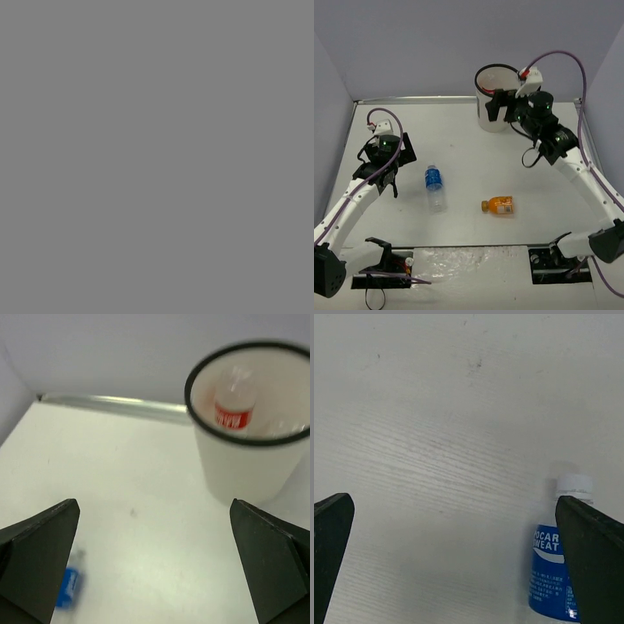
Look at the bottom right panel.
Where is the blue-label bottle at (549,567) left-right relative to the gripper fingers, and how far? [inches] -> Right by 2.7 in.
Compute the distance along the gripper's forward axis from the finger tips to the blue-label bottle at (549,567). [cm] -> 2.4 cm.
